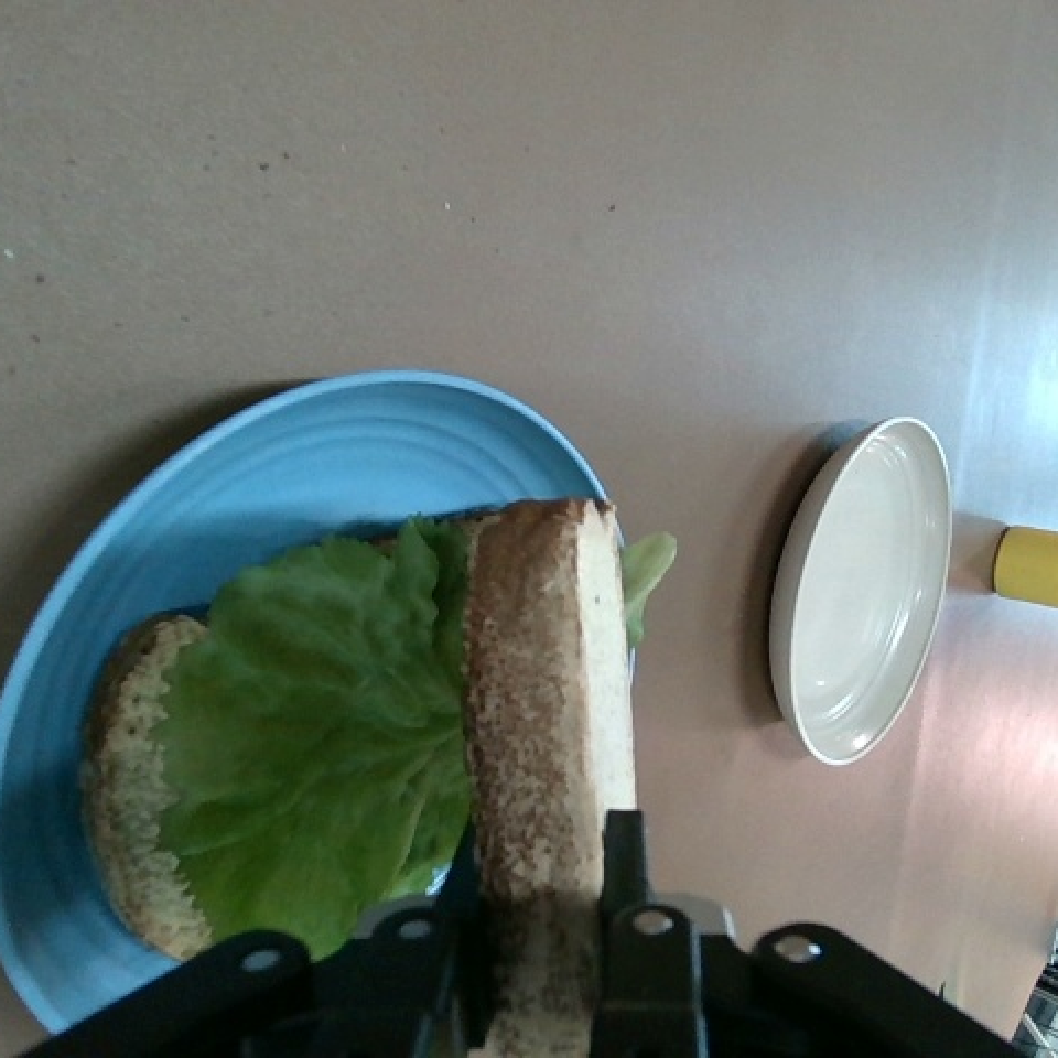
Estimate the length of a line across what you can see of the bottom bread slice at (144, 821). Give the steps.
Real size ≈ 7.9 cm
Edges: (142, 627), (146, 944)
Size in the image = √((146 - 142)² + (944 - 627)²) = 317 px
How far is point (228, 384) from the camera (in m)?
0.217
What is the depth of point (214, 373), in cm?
21.4
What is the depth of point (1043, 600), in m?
0.729
